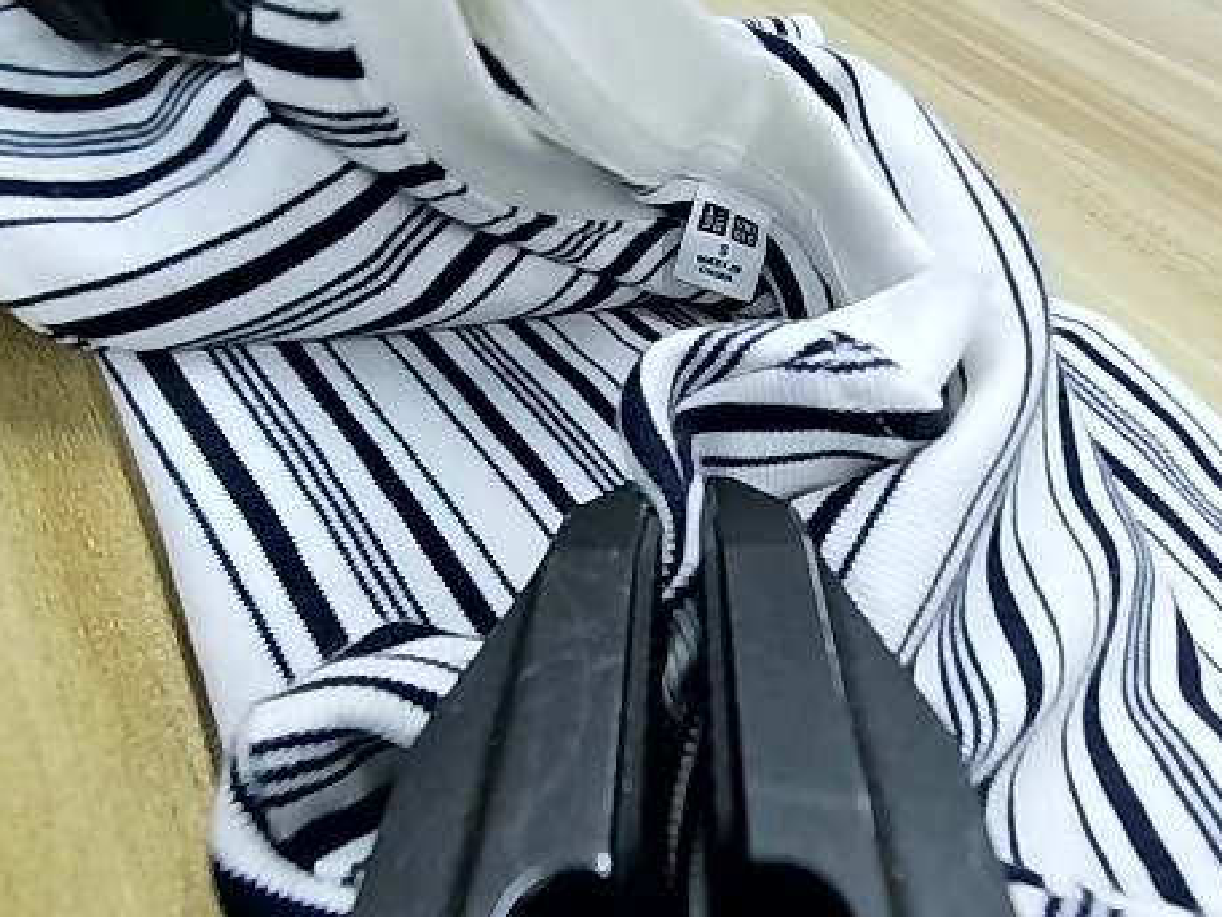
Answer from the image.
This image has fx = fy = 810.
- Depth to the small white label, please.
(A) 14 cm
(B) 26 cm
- A
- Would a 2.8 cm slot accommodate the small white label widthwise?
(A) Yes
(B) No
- A
